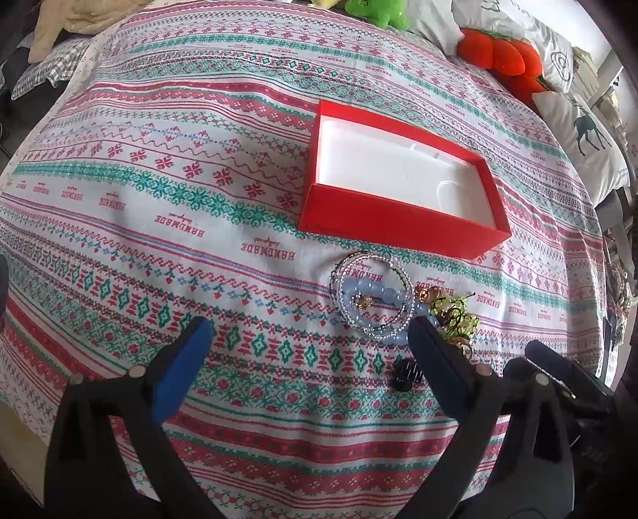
**Need the camera-distance difference: the spot at pixel (342, 125) minus the spot at pixel (243, 317).
1) 16 mm
2) 30 mm**
2)

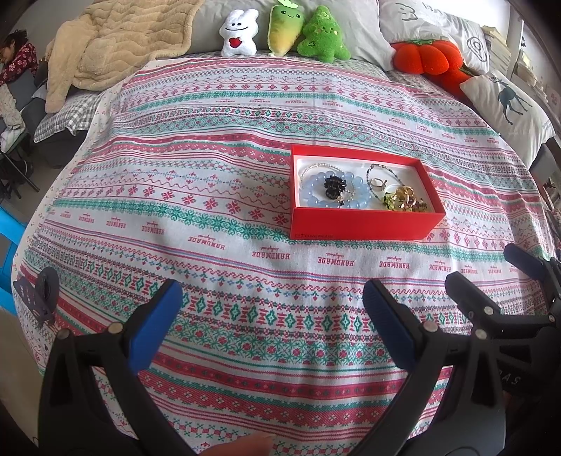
**Need the camera-distance difference: the spot at pixel (214, 65) minus the spot at pixel (336, 308).
1) 130 mm
2) 215 mm**
2)

